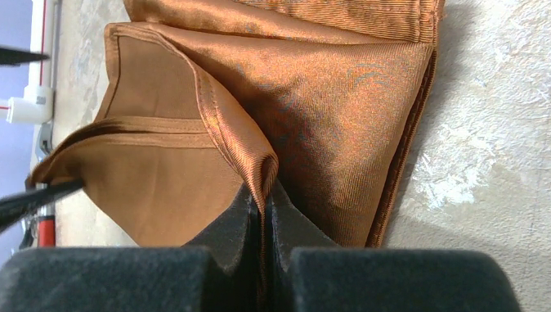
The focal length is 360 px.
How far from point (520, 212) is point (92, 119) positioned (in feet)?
1.164

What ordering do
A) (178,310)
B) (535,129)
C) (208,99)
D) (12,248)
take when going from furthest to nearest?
(12,248)
(208,99)
(535,129)
(178,310)

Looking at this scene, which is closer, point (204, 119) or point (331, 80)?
point (331, 80)

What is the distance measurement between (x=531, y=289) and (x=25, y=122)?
53.8cm

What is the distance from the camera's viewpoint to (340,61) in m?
0.125

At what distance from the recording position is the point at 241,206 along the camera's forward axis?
108 mm

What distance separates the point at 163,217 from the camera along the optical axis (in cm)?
20.9

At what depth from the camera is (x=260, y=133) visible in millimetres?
139

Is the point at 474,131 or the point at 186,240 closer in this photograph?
the point at 474,131

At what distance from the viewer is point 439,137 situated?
10.7 cm

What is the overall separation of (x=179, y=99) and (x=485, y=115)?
0.158 metres

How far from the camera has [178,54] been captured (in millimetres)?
193

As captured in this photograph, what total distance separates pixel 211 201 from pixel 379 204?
9.1 cm

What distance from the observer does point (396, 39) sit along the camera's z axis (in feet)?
0.384

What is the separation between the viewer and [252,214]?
0.333 ft

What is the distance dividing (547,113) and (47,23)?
54.9 centimetres

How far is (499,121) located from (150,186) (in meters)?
0.188

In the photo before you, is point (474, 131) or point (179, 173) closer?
point (474, 131)

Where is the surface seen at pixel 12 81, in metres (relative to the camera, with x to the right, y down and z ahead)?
(-0.434, -0.123, 0.565)

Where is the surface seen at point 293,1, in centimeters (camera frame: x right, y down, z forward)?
(0.8, -6.5, 14.7)

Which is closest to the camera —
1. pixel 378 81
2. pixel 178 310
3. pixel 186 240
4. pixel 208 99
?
pixel 178 310

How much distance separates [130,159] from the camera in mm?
231

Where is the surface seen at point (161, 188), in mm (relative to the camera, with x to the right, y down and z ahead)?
(-68, 19, 211)
